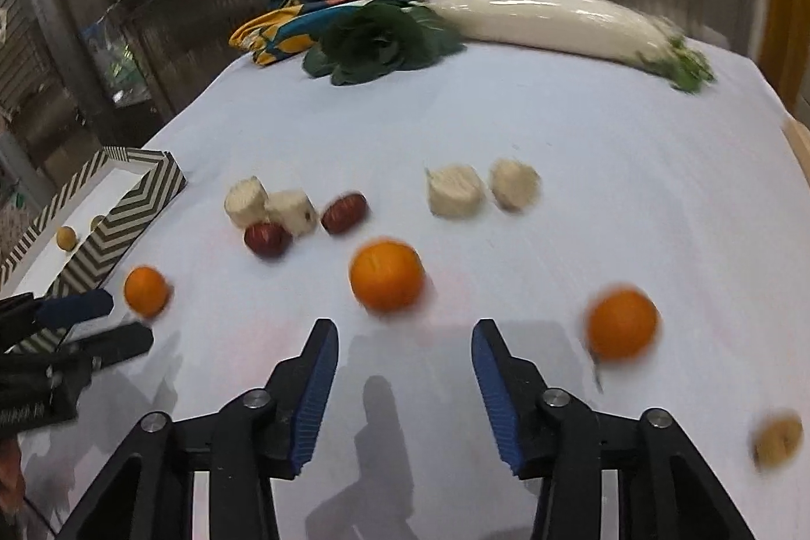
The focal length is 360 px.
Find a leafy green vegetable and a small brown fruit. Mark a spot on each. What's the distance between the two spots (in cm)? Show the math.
Leafy green vegetable: pixel (378, 39), depth ≈ 34.9 cm
Small brown fruit: pixel (345, 212), depth ≈ 19.9 cm
Difference in the image plane ≈ 20.4 cm
Depth difference = 34.9 - 19.9 = 15.0 cm
Total distance = √(difference in the image plane² + depth difference²) = √(20.4² + 15.0²) = 25.3 cm
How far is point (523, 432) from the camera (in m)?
0.068
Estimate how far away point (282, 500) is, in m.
0.113
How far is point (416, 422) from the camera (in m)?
0.130
